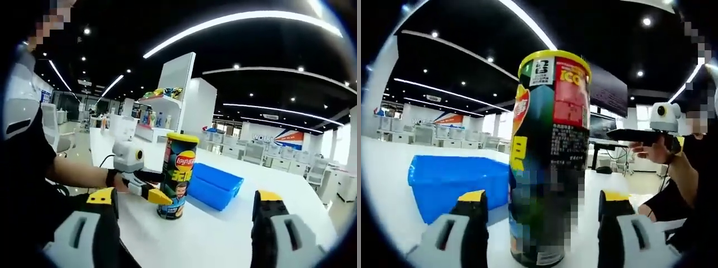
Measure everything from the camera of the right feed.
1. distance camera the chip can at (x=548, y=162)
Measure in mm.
Roughly 72 millimeters
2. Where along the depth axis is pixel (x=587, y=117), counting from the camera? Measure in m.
Roughly 0.081 meters
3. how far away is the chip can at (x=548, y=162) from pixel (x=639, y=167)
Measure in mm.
Roughly 4751 millimeters
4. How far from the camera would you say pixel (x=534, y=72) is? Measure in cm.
Roughly 7.7 centimeters
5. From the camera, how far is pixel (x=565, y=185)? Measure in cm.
Roughly 7.2 centimeters
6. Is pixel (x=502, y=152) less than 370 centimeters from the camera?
Yep
